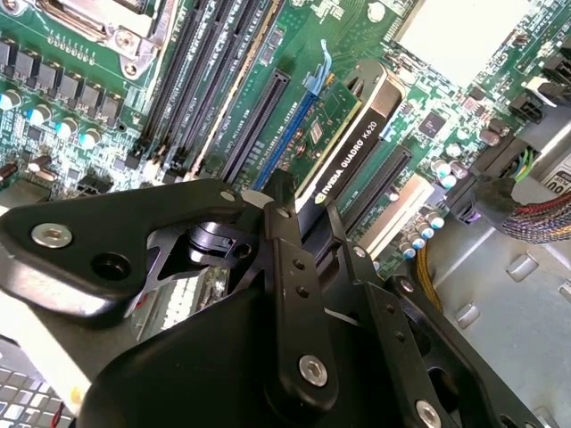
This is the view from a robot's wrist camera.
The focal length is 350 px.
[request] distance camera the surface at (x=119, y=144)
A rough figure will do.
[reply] About 8 in.
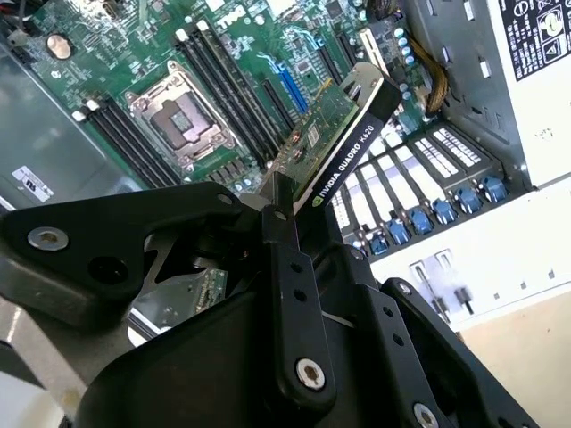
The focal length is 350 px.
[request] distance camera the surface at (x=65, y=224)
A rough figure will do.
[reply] About 3 in.
